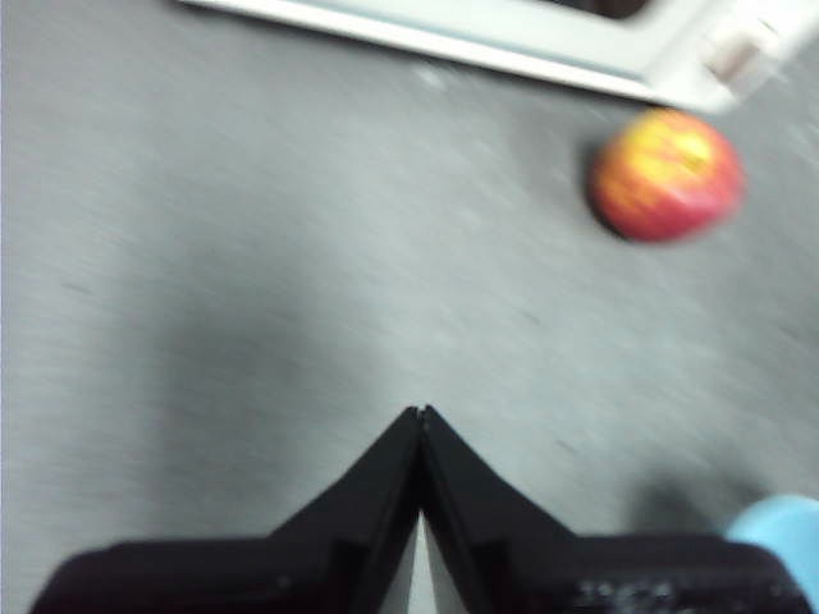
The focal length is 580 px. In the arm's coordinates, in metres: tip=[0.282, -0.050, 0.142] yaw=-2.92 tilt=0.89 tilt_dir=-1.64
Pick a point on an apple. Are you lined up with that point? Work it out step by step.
Apple: at (666, 174)
Spot straight below the gripper: (314, 510)
Offset right in the image ≈ 0.169 m
Offset up in the image ≈ 0.177 m
Image right, in the arm's axes = (cos(yaw), sin(yaw)) = (cos(-2.92), sin(-2.92)) = (-0.976, -0.220)
Image up, in the arm's axes = (-sin(yaw), cos(yaw)) = (0.220, -0.976)
Move = offset right × image right + offset up × image up = 0.169 × (-0.976, -0.220) + 0.177 × (0.220, -0.976) = (-0.126, -0.210) m
Goal = tip + move = (0.282, -0.050) + (-0.126, -0.210) = (0.156, -0.260) m
Length of the move = √((-0.126)² + (-0.210)²) = 0.245 m
Lined up (within 0.02 m)? 0.245 ≥ 0.02, so no
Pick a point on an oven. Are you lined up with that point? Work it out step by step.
Oven: at (538, 45)
Spot straight below the gripper: (314, 510)
Offset right in the image ≈ 0.104 m
Offset up in the image ≈ 0.265 m
Image right, in the arm's axes = (cos(yaw), sin(yaw)) = (cos(-2.92), sin(-2.92)) = (-0.976, -0.220)
Image up, in the arm's axes = (-sin(yaw), cos(yaw)) = (0.220, -0.976)
Move = offset right × image right + offset up × image up = 0.104 × (-0.976, -0.220) + 0.265 × (0.220, -0.976) = (-0.043, -0.282) m
Goal = tip + move = (0.282, -0.050) + (-0.043, -0.282) = (0.239, -0.332) m
Length of the move = √((-0.043)² + (-0.282)²) = 0.285 m
Lined up (within 0.02 m)? 0.285 ≥ 0.02, so no
